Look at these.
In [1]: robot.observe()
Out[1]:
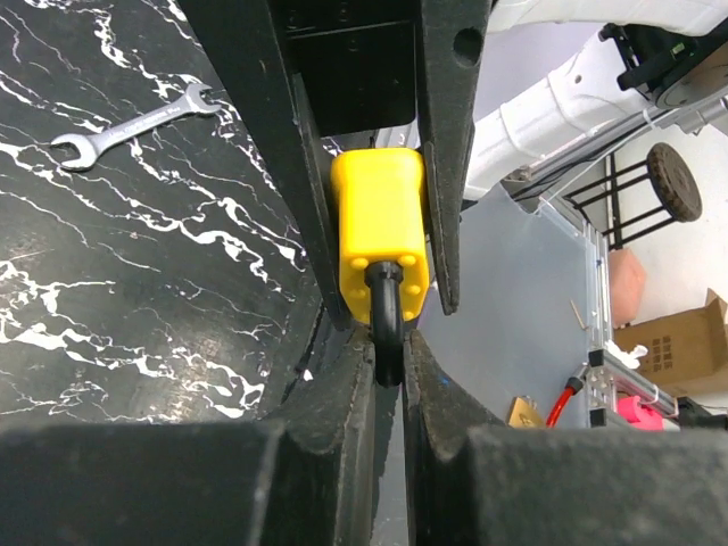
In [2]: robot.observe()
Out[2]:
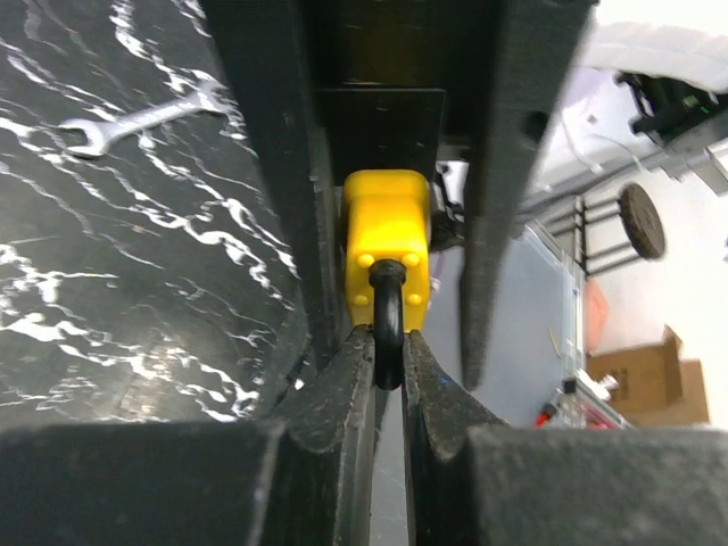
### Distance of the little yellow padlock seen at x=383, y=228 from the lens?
5.5 inches

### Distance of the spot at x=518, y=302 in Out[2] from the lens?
33.0 inches

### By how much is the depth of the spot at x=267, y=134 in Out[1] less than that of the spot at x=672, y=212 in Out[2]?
101.0 inches

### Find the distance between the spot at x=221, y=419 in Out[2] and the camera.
17.1 inches

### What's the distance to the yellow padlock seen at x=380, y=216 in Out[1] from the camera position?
5.4 inches

